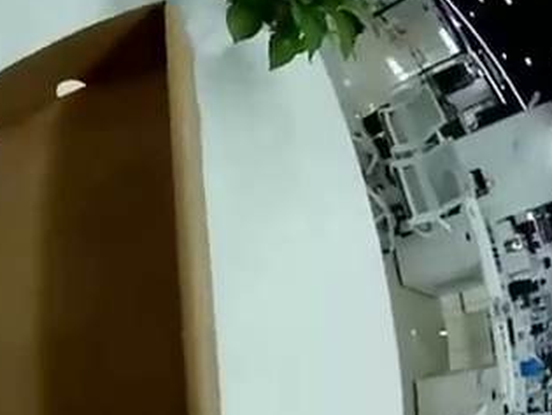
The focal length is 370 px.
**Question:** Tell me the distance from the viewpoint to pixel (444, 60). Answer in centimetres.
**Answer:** I'd estimate 517.5 cm.

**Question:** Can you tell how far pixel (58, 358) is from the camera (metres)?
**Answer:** It's 0.131 m away.

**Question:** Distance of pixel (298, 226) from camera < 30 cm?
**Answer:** no

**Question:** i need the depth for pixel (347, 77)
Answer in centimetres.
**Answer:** Somewhere near 421.3 cm.

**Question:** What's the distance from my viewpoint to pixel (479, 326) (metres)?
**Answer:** The depth is 3.862 m.

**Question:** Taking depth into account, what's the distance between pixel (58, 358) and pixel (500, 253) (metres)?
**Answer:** About 5.313 m, straight-line.

